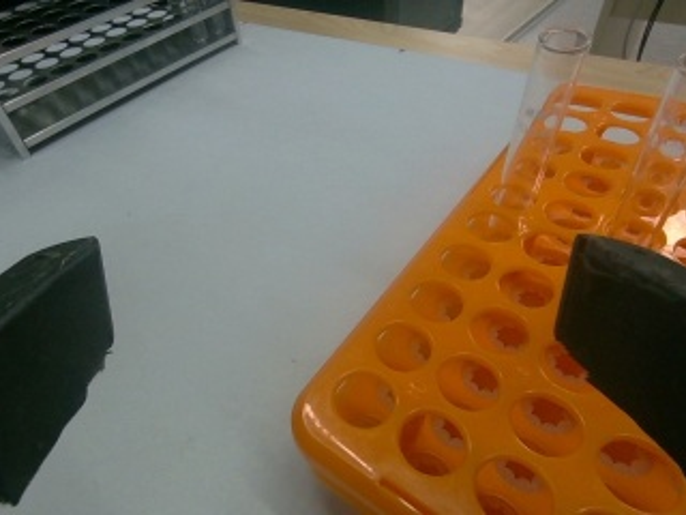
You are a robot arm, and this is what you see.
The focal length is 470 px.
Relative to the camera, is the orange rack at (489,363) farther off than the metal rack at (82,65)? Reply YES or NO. NO
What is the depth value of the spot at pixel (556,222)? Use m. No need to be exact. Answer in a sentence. The z-distance from the camera to the spot at pixel (556,222) is 0.19 m.
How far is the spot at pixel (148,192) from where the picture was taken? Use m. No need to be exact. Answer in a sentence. The distance between the lens and the spot at pixel (148,192) is 0.30 m.
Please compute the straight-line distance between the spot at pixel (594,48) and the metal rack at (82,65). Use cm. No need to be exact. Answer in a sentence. The Euclidean distance from the spot at pixel (594,48) to the metal rack at (82,65) measures 152 cm.
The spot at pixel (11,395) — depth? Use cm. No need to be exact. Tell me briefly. The depth of the spot at pixel (11,395) is 6 cm.
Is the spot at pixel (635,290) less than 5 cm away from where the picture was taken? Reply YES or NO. NO
